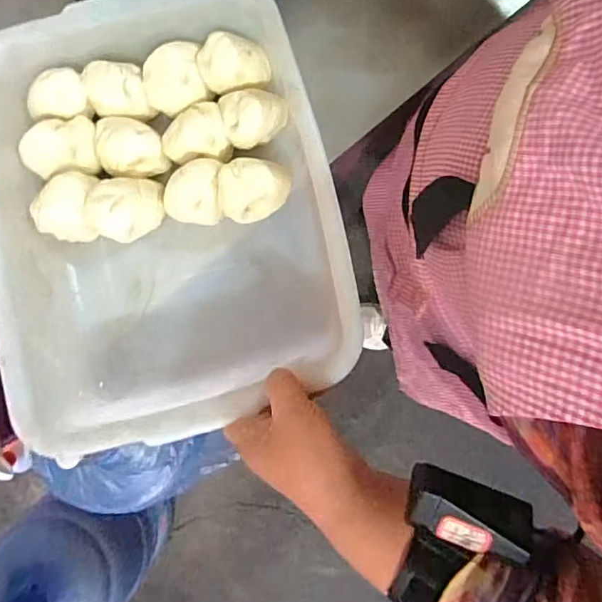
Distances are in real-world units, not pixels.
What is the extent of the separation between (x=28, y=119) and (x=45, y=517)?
77.5cm

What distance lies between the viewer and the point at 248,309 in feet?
1.666

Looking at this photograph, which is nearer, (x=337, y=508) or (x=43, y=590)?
(x=337, y=508)

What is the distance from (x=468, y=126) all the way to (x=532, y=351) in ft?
0.718

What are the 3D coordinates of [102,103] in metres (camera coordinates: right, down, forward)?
(-0.182, -0.184, 0.470)

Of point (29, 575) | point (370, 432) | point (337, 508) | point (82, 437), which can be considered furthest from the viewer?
point (370, 432)

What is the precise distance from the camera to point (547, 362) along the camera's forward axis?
9.08 inches

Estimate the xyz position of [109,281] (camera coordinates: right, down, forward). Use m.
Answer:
(-0.180, -0.024, 0.515)

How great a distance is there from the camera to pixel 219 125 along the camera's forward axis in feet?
1.517

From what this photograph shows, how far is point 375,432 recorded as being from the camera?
1315 mm

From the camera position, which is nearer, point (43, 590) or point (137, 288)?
point (137, 288)

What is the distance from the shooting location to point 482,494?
32.7 cm

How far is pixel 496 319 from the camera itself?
9.94 inches

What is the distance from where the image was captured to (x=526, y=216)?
243mm

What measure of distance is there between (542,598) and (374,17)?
50.7 cm

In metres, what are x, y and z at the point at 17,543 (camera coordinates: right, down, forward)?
(-0.454, 0.373, 0.974)

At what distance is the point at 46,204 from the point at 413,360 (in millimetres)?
433

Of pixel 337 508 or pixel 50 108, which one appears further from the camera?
pixel 50 108

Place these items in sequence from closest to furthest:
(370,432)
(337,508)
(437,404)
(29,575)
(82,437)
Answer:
(337,508)
(82,437)
(437,404)
(29,575)
(370,432)

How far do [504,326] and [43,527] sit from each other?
0.983 m

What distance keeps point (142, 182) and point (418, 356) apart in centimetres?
35.9

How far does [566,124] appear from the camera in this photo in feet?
0.714

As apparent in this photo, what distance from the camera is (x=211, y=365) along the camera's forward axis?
500 millimetres
